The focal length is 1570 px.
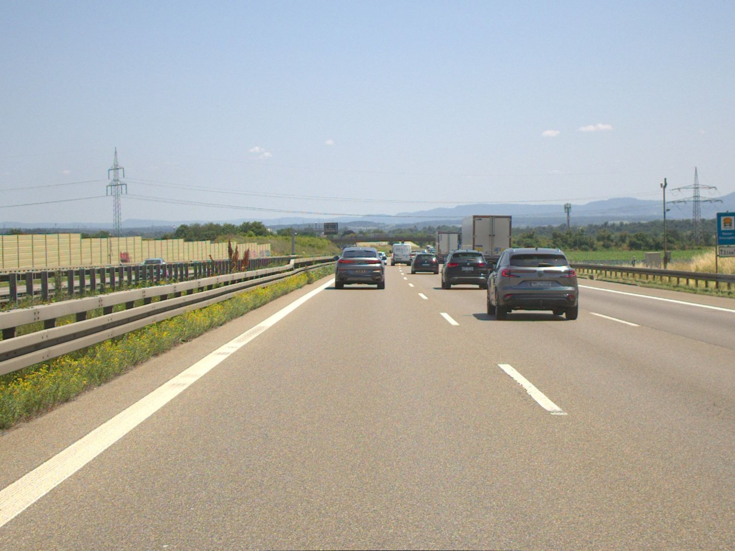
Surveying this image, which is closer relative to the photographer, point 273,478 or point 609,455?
point 273,478

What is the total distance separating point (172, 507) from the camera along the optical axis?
9.21 meters

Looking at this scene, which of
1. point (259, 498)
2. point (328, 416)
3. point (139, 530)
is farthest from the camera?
point (328, 416)

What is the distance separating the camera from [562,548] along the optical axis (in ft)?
26.5

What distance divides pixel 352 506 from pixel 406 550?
1.52 m

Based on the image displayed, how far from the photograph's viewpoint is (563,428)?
13.4 m

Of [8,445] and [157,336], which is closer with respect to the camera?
[8,445]

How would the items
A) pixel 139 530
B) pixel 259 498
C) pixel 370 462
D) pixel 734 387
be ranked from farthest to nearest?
pixel 734 387, pixel 370 462, pixel 259 498, pixel 139 530

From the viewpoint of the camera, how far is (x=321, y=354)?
22256 millimetres

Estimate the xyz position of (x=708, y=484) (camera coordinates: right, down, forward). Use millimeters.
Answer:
(2221, 1355, 10256)

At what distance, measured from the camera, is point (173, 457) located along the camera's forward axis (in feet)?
37.7

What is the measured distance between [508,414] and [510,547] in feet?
20.8

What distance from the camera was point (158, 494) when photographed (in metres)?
9.65

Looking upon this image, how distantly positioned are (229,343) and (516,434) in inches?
476

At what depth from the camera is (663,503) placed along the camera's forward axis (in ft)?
31.0

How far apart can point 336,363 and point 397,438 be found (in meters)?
7.97

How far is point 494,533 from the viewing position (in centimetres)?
839

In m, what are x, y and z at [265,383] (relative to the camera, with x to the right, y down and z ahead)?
(-1.14, 1.20, 17.66)

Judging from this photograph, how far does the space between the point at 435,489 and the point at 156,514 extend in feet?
6.29

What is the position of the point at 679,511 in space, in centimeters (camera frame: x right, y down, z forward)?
(182, 137, 919)

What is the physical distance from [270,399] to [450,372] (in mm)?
3913

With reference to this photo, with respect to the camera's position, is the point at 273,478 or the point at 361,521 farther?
the point at 273,478

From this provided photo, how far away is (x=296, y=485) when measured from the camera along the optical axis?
10122mm
